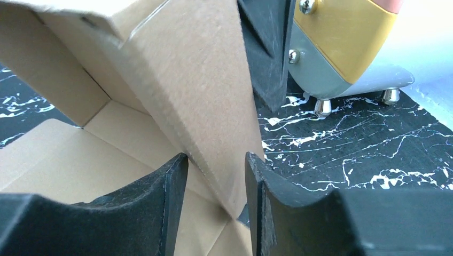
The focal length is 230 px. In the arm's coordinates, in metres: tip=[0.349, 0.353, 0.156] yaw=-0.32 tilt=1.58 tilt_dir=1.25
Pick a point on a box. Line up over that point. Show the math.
Box: pixel (134, 63)
Spot straight below the gripper: (214, 157)
Offset right in the picture ~ -0.030 m
Offset up in the picture ~ -0.010 m (measured parallel to the ground, though from here the point appears above the landing spot)
Picture right, in the arm's axes = (cos(yaw), sin(yaw)) = (cos(-0.32), sin(-0.32)) = (0.949, -0.315)
Picture up, in the arm's axes = (-sin(yaw), cos(yaw)) = (0.315, 0.949)
Move = offset right * picture right + offset up * picture up = -0.030 * (0.949, -0.315) + (-0.010) * (0.315, 0.949) = (-0.032, 0.000) m
New position = tip + move = (0.349, 0.353) + (-0.032, 0.000) = (0.317, 0.353) m
Distance to move = sqrt((-0.032)**2 + 0.000**2) = 0.032 m
Lined up already (within 0.02 m)? 0.032 >= 0.02, so no
